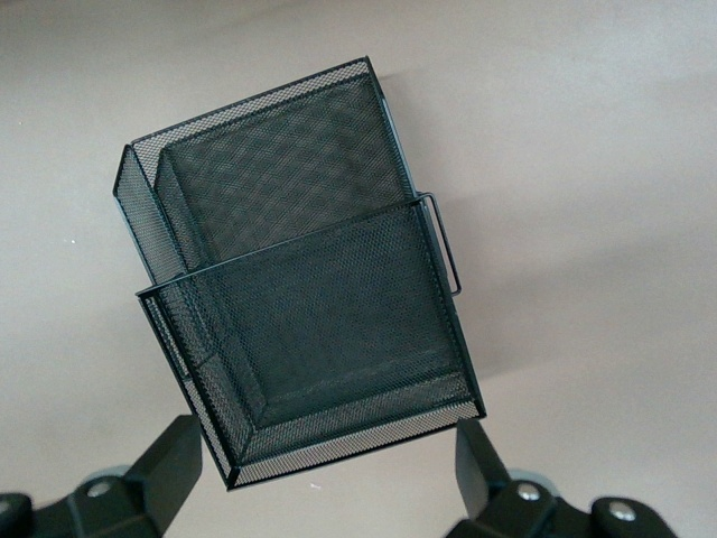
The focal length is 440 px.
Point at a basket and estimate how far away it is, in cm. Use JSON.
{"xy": [299, 311], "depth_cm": 50.5}
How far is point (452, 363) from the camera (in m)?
0.49
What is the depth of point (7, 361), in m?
0.54
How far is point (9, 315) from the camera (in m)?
0.52
